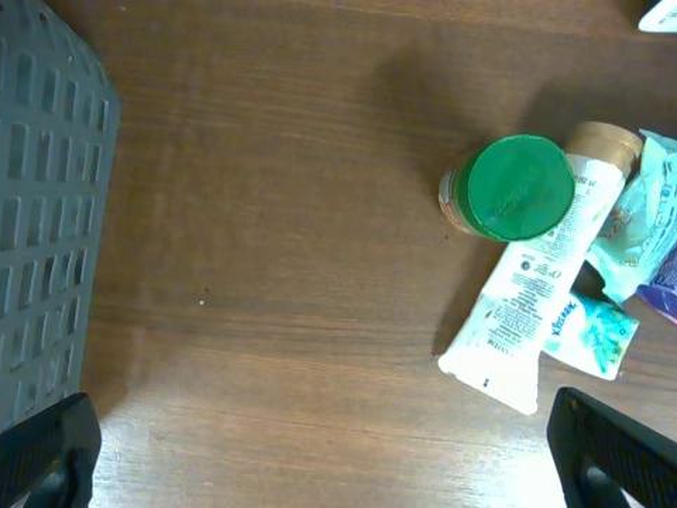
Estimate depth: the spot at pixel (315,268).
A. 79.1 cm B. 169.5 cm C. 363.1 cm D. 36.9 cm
D
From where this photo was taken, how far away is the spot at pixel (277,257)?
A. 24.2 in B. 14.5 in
B
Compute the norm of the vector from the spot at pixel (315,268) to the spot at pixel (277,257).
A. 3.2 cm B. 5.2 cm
A
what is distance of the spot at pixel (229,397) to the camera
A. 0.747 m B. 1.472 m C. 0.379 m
C
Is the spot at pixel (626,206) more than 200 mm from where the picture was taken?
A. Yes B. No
A
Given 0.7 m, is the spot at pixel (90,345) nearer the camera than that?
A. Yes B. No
A
